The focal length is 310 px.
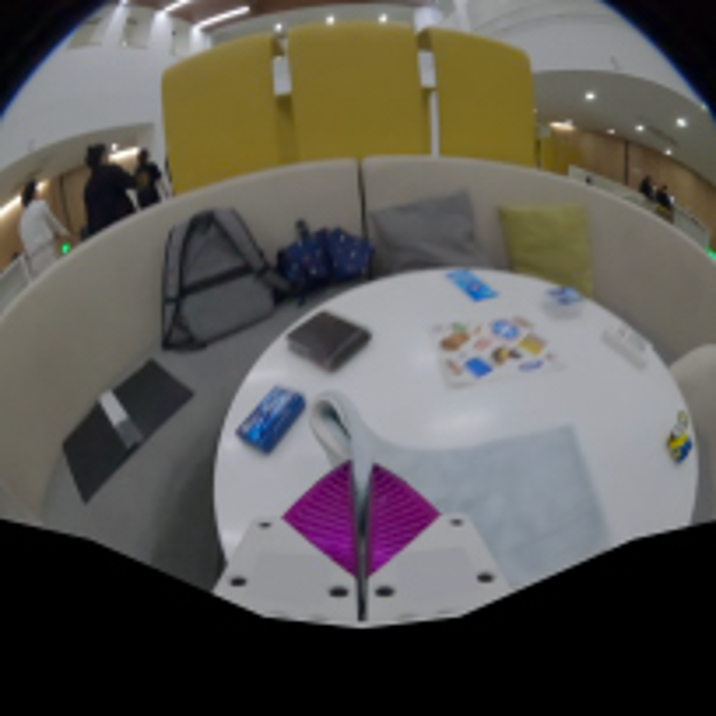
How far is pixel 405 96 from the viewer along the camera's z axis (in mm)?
935

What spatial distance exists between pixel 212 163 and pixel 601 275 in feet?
5.858

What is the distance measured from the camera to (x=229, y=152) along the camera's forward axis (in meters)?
1.031

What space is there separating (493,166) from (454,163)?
0.168 meters

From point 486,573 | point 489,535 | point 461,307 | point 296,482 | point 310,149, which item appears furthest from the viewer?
point 310,149

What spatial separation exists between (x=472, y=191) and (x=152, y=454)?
4.736 feet

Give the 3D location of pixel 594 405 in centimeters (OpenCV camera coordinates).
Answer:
(35.7, 7.5, 35.5)

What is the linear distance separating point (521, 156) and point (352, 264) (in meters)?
1.072

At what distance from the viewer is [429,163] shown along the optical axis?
104.6 centimetres

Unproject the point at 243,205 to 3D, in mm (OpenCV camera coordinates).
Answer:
(-439, -580, 1013)

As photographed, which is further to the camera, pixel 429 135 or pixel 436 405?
pixel 429 135

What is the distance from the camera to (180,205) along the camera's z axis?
88.4 cm

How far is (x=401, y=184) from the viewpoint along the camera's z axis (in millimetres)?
1108

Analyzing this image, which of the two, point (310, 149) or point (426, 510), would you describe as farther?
point (310, 149)

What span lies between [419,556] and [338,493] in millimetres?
49

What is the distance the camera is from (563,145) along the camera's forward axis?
511.8 centimetres

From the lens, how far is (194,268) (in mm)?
919

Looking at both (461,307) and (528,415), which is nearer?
(528,415)

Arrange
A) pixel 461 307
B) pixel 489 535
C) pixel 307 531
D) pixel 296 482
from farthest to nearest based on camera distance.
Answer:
pixel 461 307 → pixel 296 482 → pixel 489 535 → pixel 307 531

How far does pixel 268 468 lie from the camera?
347 mm

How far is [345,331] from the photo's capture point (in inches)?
19.53

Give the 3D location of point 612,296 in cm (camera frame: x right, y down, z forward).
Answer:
(110.7, -25.8, 96.3)

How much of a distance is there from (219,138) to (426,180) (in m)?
0.927
